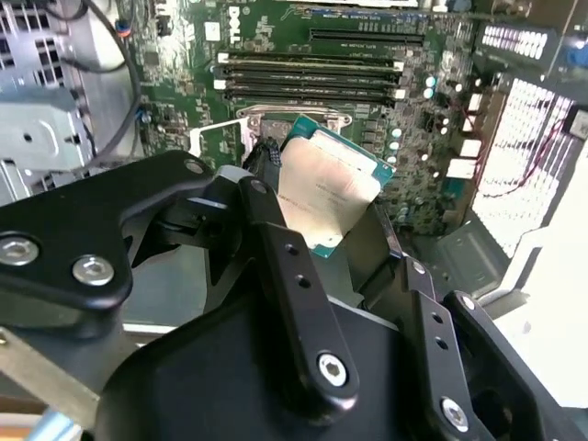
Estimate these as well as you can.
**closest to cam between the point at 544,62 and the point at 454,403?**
The point at 454,403 is the nearer one.

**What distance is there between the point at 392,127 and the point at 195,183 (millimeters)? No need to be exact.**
Estimated: 265 millimetres.

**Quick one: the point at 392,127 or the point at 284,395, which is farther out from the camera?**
The point at 392,127 is farther.

